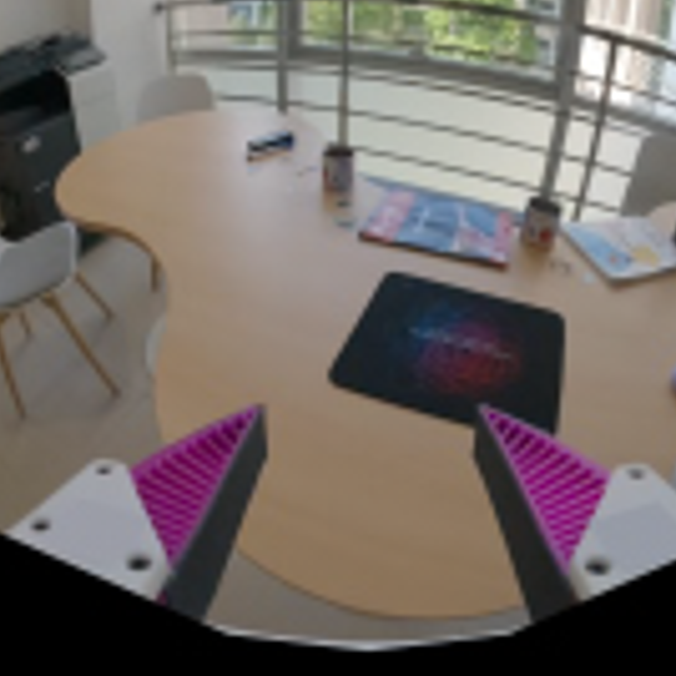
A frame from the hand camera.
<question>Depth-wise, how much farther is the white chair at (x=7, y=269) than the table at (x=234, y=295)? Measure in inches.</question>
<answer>19.3 inches</answer>
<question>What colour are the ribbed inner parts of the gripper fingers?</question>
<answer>Magenta</answer>
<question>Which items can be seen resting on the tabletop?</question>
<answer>A mousepad, two cylindrical containers, a flat item with a colourful printed cover, an open book or magazine, and a small dark blue object are among the items on the tabletop.</answer>
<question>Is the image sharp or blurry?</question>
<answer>Somewhat blurry</answer>
